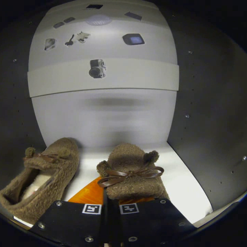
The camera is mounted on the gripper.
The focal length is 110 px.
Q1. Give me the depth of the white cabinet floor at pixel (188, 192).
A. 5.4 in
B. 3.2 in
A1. A

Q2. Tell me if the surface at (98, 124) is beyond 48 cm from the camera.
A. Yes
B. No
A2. B

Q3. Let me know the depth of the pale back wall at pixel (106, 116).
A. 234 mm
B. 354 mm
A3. A

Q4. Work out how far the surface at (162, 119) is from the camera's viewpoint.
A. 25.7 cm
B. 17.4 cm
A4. A

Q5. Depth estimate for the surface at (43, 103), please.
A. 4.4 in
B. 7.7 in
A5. B

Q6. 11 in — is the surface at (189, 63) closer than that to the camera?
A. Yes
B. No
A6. A

